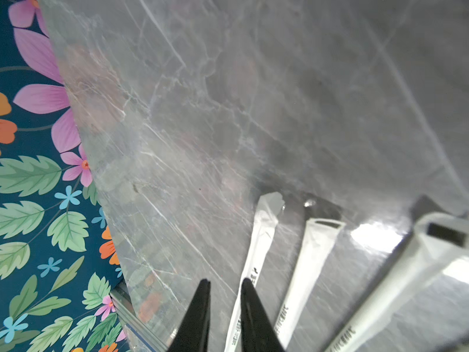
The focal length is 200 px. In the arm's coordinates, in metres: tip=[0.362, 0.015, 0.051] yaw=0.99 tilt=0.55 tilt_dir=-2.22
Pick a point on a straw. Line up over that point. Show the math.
Straw: pixel (260, 244)
Spot straight below the gripper: (256, 242)
Error right in the image ≈ 0.003 m
Error up in the image ≈ -0.001 m
Image right, in the arm's axes = (cos(yaw), sin(yaw)) = (cos(0.99), sin(0.99)) = (0.549, 0.836)
Image up, in the arm's axes = (-sin(yaw), cos(yaw)) = (-0.836, 0.549)
Move = error right × image right + error up × image up = 0.003 × (0.549, 0.836) + (-0.001) × (-0.836, 0.549) = (0.002, 0.002) m
Goal = tip + move = (0.362, 0.015) + (0.002, 0.002) = (0.364, 0.017) m
Distance to move = √(0.002² + 0.002²) = 0.003 m
Lined up already (within 0.02 m)? 0.003 < 0.02, so yes
